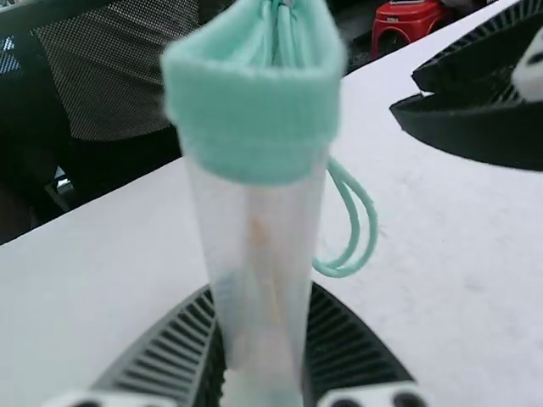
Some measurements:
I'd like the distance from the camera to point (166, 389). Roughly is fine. Around 8 cm.
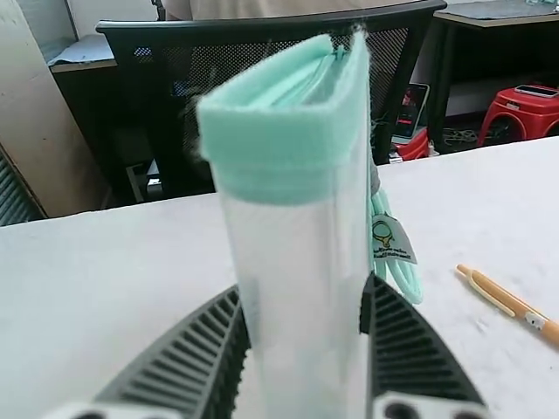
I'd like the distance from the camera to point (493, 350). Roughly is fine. Around 29 cm.
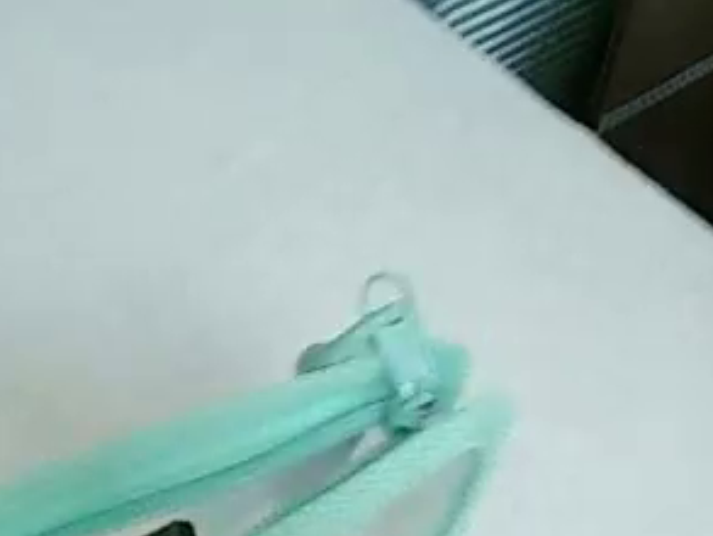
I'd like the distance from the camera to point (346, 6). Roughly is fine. Around 60 cm.
